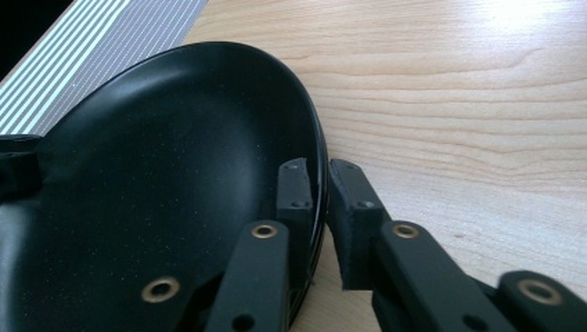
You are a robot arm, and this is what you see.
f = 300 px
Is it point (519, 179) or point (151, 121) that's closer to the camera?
point (519, 179)

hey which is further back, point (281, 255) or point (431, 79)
Point (431, 79), it's more distant.

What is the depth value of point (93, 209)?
Looks like 19.0 cm.

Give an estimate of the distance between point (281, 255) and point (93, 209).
That's roughly 17.7 cm.

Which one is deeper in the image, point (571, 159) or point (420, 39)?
The farther one is point (420, 39).

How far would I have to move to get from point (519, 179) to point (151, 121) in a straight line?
Looks like 21.6 cm.

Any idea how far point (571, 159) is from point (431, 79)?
I'd say 7.7 cm.

